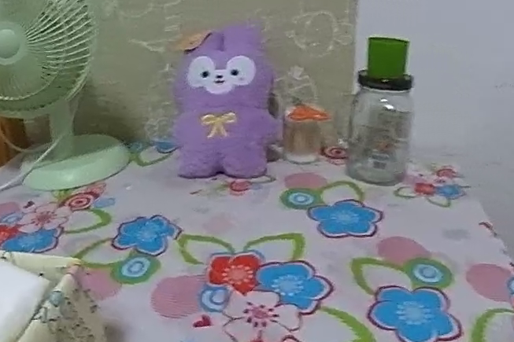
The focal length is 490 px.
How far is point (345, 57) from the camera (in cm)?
70.5
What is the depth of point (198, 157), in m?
0.631
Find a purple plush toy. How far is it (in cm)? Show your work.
Position in the image: (225, 126)
Edges: (175, 100), (268, 100)
Size in pixels = 268 - 175 = 93 px
Actual size: about 12.9 cm
Depth = focal length * actual size / size in pixels = 490 * 12.9 / 93 = 68.0 cm
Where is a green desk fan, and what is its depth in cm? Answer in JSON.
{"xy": [20, 27], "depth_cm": 46.1}
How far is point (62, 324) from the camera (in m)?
0.260
